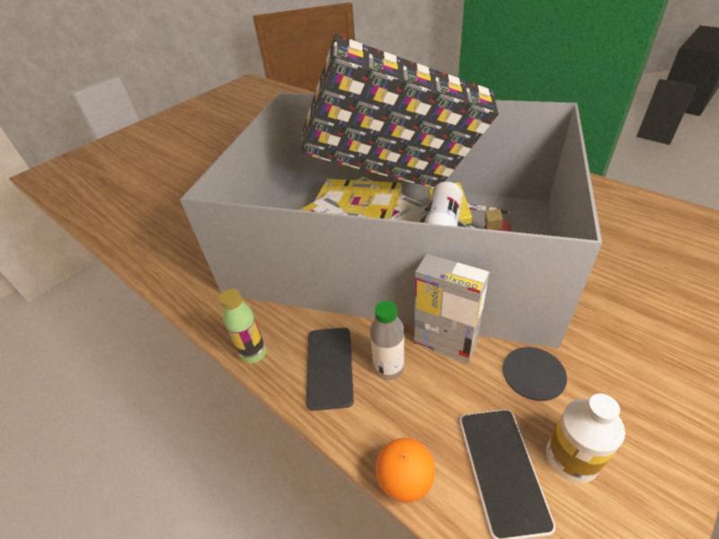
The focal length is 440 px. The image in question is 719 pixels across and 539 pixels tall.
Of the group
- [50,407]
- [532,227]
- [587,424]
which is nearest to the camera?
[587,424]

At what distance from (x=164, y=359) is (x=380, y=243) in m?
1.317

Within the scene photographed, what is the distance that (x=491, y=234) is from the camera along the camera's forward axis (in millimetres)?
572

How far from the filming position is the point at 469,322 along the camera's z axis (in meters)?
0.616

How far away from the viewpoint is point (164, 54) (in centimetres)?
248.9

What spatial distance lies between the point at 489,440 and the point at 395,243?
0.972ft

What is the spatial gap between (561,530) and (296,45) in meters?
1.967

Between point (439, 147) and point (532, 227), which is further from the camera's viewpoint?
point (532, 227)

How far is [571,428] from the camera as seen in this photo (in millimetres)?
500

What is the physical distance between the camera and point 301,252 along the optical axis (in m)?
0.693

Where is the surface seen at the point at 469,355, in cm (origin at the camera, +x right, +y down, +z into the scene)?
(16.7, 13.0, 66.4)

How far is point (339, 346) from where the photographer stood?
2.351 ft

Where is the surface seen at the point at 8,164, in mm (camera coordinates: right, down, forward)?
(-1330, -397, 1657)

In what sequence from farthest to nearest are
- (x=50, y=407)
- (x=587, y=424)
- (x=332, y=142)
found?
(x=50, y=407) → (x=332, y=142) → (x=587, y=424)

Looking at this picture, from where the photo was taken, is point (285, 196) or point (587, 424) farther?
point (285, 196)

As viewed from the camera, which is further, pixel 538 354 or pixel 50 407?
pixel 50 407

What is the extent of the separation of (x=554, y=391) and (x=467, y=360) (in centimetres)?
12.7

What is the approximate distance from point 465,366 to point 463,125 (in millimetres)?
393

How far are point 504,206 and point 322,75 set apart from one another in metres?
0.487

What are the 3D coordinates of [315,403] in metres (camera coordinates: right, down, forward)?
(-0.066, 0.198, 0.646)

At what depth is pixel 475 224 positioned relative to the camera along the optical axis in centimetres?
92.0

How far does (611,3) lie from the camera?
151.5 centimetres

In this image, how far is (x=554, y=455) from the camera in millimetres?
548
